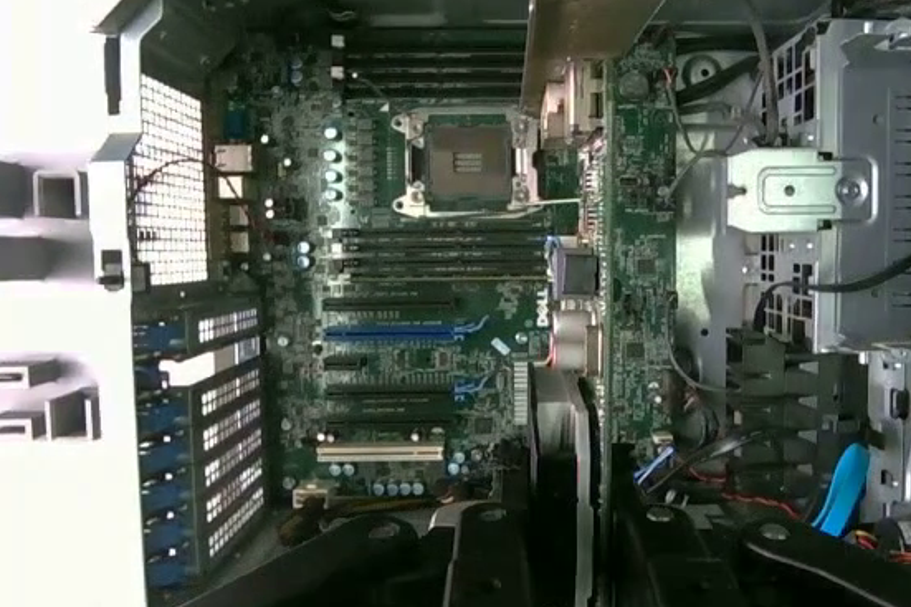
For the CPU socket at (470, 167), the width is 0.085 meters.
Of the CPU socket at (470, 167) and the silver bracket at (786, 189), nearest the camera position is the silver bracket.
A straight line from the silver bracket at (786, 189) to the CPU socket at (470, 167) would be 0.202 meters long.
Tip to tip, the silver bracket at (786, 189) measures about 0.086 meters.
